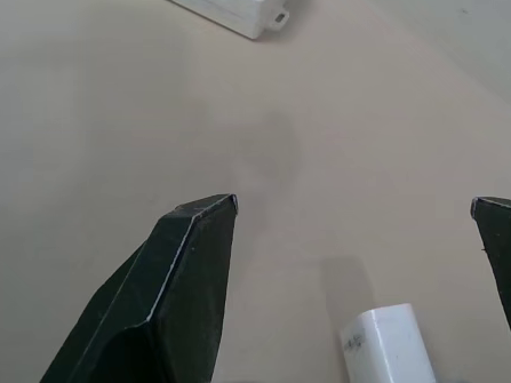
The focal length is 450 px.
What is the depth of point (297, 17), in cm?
30.6
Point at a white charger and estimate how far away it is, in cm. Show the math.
Position in the image: (389, 357)
Opposite edges: (349, 376), (428, 358)
Apparent size = sqrt((428 - 349)^2 + (376 - 358)^2) = 81 px
Physical size: about 3.2 cm
Distance from the camera = focal length * physical size / apparent size = 450 * 3.2 / 81 = 17.8 cm
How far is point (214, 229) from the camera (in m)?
0.084
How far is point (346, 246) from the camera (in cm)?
21.6
